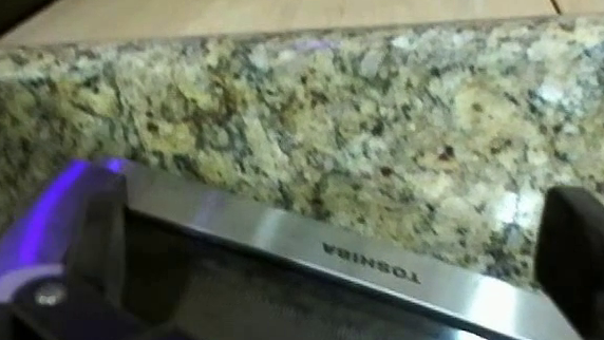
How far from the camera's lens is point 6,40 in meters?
0.572

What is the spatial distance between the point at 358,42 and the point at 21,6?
0.361 meters

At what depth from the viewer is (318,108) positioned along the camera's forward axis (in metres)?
0.418

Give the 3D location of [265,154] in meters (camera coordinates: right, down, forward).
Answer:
(-0.021, -0.009, 0.435)

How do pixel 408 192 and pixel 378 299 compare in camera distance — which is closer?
pixel 378 299

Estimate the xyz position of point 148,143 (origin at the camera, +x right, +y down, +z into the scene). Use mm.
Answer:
(-89, -16, 442)

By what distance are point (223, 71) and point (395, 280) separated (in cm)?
14.0

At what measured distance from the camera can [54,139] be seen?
0.449 metres

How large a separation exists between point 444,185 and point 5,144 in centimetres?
25.8

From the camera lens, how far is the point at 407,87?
1.333 ft

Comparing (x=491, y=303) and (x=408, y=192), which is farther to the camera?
(x=408, y=192)

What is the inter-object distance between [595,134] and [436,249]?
10.2 cm

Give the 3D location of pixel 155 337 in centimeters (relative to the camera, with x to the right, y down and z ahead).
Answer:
(-1.8, 2.1, 9.6)

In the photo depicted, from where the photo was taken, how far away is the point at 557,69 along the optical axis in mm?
392

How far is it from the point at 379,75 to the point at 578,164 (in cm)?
10.8

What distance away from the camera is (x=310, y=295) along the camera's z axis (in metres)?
0.372

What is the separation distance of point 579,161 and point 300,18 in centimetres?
22.6

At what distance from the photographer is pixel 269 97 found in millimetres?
419

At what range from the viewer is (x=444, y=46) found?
0.397 m

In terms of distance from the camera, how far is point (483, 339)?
1.224ft
